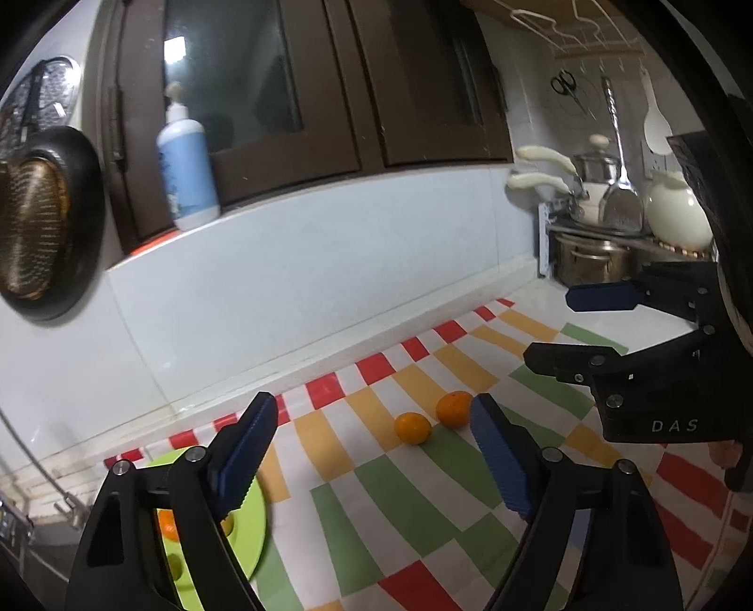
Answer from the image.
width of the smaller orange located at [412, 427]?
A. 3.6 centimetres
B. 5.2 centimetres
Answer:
A
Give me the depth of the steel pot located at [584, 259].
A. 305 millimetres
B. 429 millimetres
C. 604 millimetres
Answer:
B
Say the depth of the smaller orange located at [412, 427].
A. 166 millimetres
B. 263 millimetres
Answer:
B
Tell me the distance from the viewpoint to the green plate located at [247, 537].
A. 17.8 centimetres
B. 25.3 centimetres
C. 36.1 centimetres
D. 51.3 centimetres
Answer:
A
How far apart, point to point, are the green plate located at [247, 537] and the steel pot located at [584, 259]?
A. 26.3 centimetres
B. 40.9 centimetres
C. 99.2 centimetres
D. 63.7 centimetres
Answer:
D
